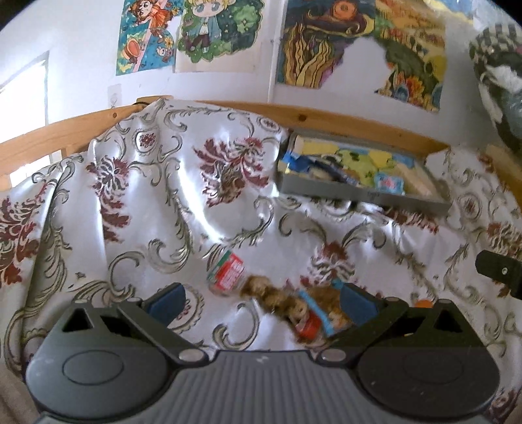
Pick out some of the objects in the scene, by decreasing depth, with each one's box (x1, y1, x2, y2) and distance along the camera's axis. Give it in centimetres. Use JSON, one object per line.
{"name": "orange round object", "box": [124, 38, 140, 58], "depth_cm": 55.6}
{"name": "colorful poster", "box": [176, 0, 265, 72], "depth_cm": 53.5}
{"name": "dark blue pen", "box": [300, 156, 359, 186], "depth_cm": 43.2}
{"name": "blue packet", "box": [375, 172, 404, 195], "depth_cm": 43.1}
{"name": "gray rectangular tray", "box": [276, 129, 451, 216], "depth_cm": 42.9}
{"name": "clear plastic bottle", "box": [207, 250, 246, 296], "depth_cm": 28.3}
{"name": "brown plush toy", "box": [241, 276, 351, 341], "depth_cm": 26.8}
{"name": "orange round object", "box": [414, 299, 433, 309], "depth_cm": 26.3}

